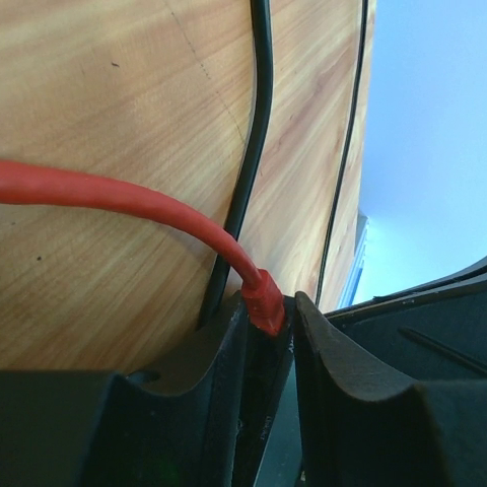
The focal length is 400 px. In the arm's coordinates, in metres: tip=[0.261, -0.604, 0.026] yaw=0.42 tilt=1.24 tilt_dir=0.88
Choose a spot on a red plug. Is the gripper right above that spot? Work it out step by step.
Red plug: pixel (263, 299)
Where the gripper would land: (268, 300)
Error right in the image ≈ -0.013 m
Error up in the image ≈ 0.009 m
Image right, in the arm's axes = (cos(yaw), sin(yaw)) = (cos(0.42), sin(0.42)) = (0.913, 0.408)
Image up, in the arm's axes = (-sin(yaw), cos(yaw)) = (-0.408, 0.913)
Move = error right · image right + error up · image up = -0.013 · (0.913, 0.408) + 0.009 · (-0.408, 0.913) = (-0.016, 0.003) m
New position = tip + move = (0.261, -0.604) + (-0.016, 0.003) = (0.245, -0.601) m
Length of the move = √((-0.016)² + 0.003²) = 0.016 m
Lined up (within 0.02 m)? 0.016 < 0.02, so yes
